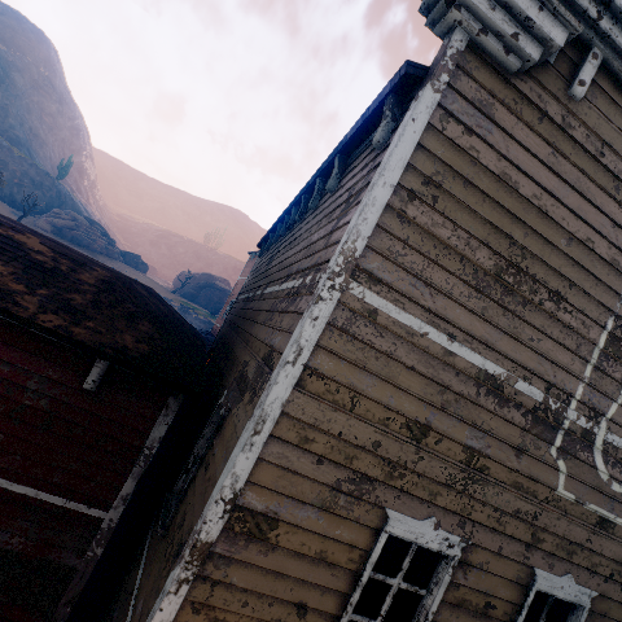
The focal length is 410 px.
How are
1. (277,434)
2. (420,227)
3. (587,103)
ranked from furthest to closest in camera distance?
(587,103) > (420,227) > (277,434)

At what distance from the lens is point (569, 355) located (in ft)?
14.1

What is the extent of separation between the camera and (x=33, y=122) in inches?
2697

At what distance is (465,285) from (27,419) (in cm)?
578

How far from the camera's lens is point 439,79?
12.6 feet

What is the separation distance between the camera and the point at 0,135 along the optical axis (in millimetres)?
60461

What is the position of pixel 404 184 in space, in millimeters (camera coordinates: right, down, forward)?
(868, -1142, 3798)

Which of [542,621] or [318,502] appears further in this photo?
[542,621]

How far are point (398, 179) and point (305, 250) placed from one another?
7.32 ft

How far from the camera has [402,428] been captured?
383cm

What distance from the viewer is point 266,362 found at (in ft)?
14.5

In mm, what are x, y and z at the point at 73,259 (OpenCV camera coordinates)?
(-4068, -858, 7553)

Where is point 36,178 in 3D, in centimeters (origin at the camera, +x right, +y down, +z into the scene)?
(-3469, -1674, 5686)

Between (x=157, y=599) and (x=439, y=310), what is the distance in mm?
3541

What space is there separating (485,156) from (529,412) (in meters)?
2.65

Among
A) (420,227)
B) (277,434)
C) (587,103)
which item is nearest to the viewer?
(277,434)

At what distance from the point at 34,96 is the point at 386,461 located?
87.5 meters

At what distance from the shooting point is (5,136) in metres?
60.9

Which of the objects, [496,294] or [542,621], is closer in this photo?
[496,294]

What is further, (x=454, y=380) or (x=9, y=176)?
(x=9, y=176)

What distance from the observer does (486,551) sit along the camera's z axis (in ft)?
13.4

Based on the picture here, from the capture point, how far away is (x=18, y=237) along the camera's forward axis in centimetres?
723

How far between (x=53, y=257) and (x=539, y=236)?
728cm
